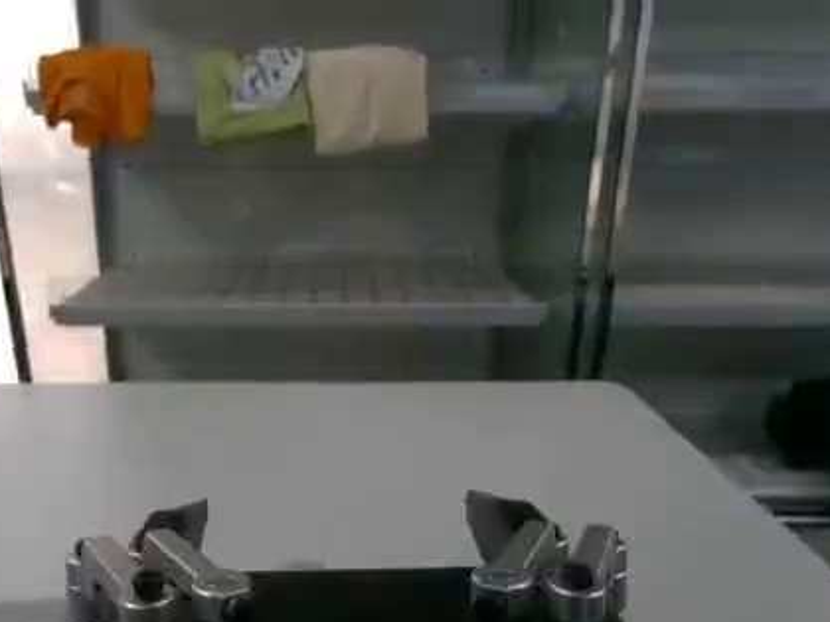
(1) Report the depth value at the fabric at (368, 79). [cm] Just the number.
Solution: 106
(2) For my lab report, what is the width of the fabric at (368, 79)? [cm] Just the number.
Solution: 19
